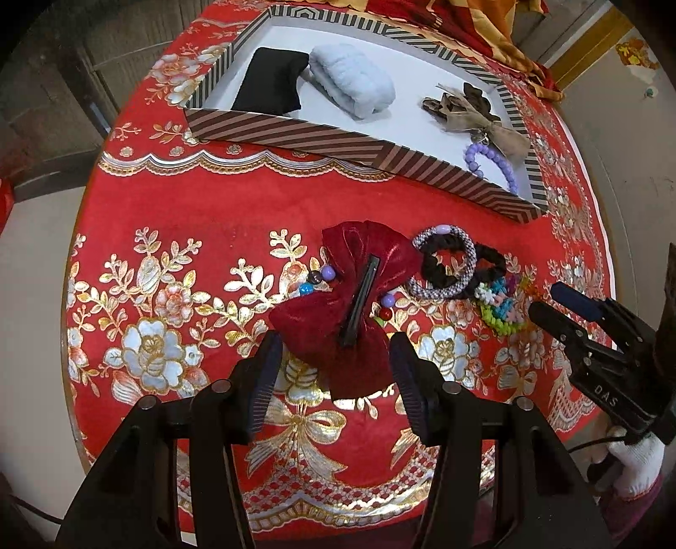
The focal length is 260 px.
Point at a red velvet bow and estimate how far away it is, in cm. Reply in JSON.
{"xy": [308, 323], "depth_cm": 14.2}
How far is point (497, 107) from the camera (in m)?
0.252
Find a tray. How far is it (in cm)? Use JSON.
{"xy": [336, 134], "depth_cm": 15.6}
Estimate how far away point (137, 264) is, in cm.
14.4
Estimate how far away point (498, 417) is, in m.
0.064
